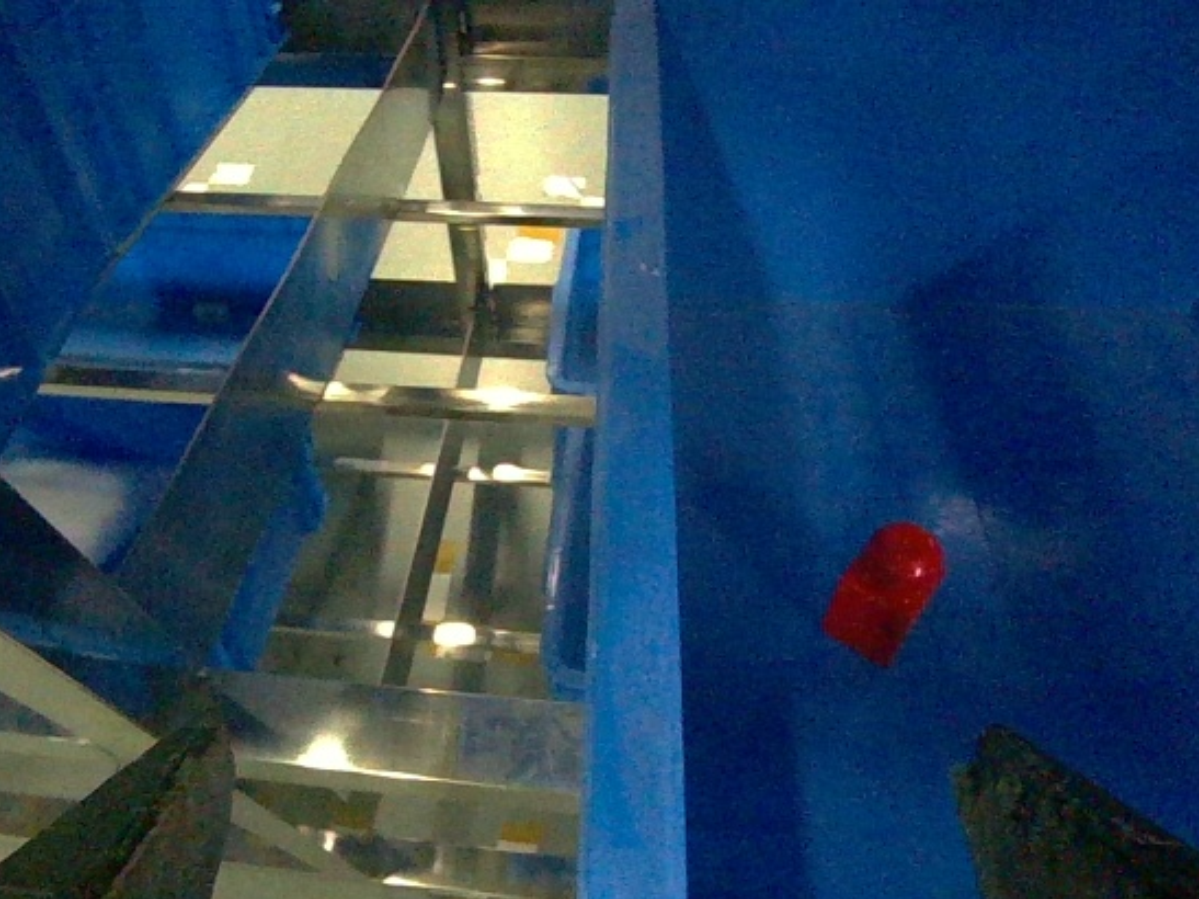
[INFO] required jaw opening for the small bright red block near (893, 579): 3.0 centimeters
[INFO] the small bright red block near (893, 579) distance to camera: 32.7 centimeters
